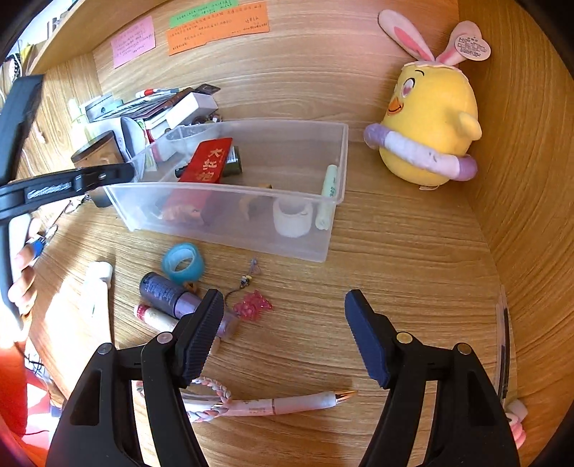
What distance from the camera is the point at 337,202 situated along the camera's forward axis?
134mm

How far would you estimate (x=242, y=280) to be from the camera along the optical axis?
0.184 metres

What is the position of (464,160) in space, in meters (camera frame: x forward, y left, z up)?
(0.168, -0.196, 0.085)

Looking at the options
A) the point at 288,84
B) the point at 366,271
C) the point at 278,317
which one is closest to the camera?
the point at 278,317

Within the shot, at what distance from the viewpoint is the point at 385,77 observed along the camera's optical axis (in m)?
0.258

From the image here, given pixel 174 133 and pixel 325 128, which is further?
pixel 174 133

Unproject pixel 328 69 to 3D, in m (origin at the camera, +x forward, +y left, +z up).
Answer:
(0.275, -0.073, 0.272)

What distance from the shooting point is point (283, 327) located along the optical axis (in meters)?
0.154

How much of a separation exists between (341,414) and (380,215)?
0.647 feet

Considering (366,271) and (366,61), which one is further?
(366,61)

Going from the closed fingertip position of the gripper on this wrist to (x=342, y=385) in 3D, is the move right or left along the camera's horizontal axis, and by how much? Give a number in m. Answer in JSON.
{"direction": "right", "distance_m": 0.038}

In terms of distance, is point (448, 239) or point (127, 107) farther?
point (127, 107)

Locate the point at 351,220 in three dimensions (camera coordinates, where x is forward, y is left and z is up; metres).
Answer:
(0.226, -0.073, 0.019)

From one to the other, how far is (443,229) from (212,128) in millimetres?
328

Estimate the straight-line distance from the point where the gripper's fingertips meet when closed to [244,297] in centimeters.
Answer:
5.7

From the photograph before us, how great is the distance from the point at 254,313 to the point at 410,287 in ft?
0.436

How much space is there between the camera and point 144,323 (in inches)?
6.23

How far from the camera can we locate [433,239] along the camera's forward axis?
197mm

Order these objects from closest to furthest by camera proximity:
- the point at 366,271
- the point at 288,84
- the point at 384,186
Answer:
the point at 366,271, the point at 384,186, the point at 288,84

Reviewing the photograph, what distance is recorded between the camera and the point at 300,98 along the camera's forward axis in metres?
0.326

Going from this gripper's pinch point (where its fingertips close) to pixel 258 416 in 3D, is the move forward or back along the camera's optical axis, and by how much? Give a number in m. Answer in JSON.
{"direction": "back", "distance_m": 0.020}

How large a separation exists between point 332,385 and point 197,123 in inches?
16.22

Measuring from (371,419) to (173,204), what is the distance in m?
0.233

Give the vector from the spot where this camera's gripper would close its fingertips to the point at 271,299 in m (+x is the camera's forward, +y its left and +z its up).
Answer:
(0.043, 0.010, -0.012)

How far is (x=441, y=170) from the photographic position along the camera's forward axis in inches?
6.82

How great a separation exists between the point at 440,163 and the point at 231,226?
0.213m

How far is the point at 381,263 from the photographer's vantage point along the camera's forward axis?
0.185 meters
